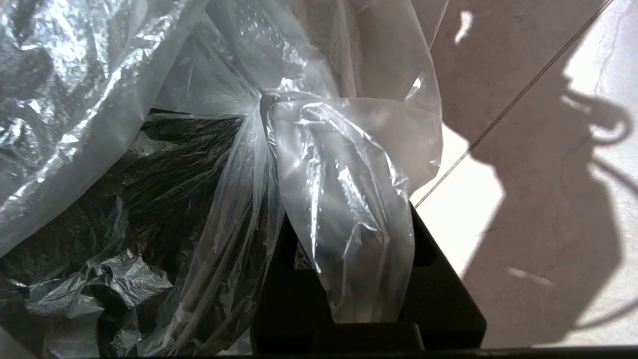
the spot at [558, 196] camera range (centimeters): 28.5
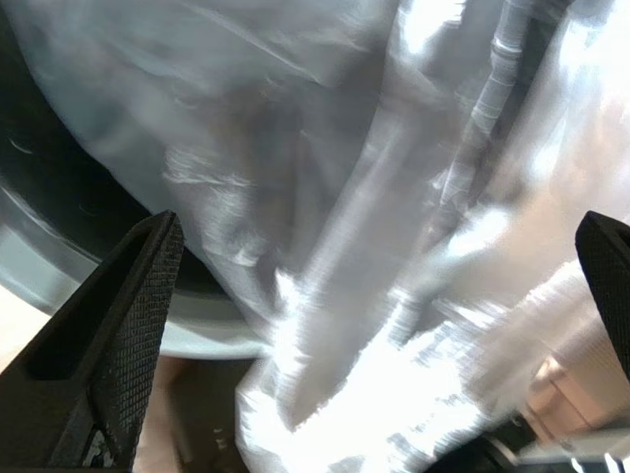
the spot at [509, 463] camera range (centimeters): 46.7
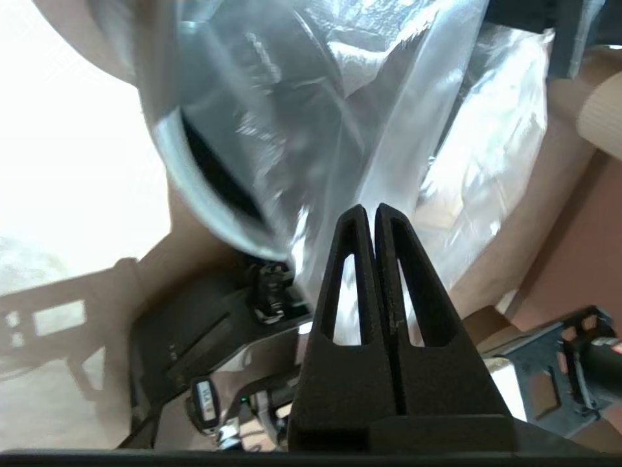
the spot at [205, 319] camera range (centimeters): 53.6
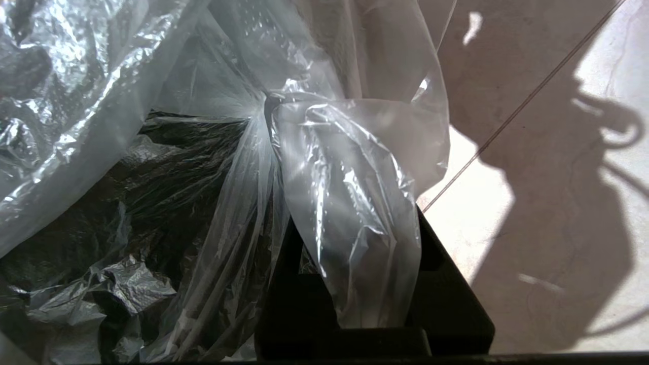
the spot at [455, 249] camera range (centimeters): 34.9
